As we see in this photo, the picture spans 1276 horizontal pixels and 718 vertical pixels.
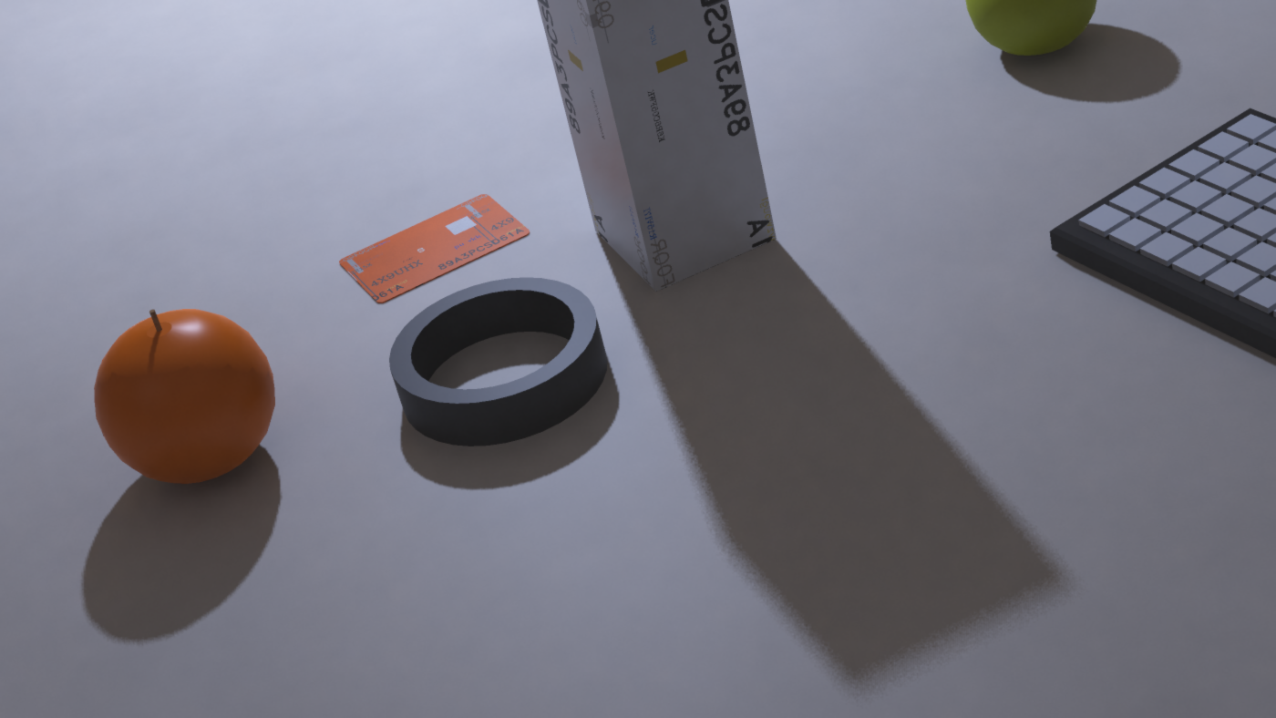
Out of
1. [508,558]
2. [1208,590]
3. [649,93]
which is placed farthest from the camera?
[649,93]

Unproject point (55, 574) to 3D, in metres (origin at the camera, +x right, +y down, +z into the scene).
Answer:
(-0.254, 0.094, 1.022)

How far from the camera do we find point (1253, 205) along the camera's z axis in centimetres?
103.9

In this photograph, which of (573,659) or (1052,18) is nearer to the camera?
(573,659)

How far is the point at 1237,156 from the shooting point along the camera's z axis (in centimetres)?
106.9

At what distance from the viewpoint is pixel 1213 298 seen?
99.0 centimetres

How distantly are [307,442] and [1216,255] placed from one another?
16.19 inches

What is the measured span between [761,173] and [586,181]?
91 millimetres

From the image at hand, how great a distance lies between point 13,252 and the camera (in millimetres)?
1266

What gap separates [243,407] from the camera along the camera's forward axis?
1.023 metres

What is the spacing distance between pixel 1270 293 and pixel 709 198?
26.2 centimetres

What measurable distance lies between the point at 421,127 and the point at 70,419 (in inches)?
10.85

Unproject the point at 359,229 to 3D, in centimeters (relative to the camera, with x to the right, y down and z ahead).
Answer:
(-14.4, -6.7, 121.1)

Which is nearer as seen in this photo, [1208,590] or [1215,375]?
[1208,590]

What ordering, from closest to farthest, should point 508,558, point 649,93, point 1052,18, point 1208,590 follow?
point 1208,590, point 508,558, point 649,93, point 1052,18

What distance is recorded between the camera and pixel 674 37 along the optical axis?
41.19 inches

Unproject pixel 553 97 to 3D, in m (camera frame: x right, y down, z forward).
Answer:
(-0.046, -0.143, 1.284)

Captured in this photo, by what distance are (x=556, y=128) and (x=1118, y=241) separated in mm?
345

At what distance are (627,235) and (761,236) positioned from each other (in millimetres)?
64

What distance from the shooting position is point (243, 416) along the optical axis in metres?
1.024

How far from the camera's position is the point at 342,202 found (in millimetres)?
1237

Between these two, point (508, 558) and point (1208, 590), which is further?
point (508, 558)

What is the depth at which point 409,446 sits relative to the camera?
1045 millimetres
